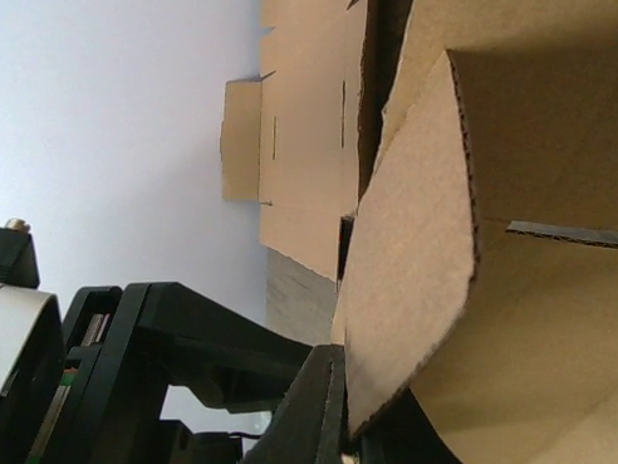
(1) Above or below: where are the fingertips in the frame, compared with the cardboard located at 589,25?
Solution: below
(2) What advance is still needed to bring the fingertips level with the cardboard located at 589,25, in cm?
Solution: about 2.5 cm
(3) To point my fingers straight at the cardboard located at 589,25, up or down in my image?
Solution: up
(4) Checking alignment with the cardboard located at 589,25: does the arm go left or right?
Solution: right
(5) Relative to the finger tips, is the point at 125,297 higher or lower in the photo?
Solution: higher
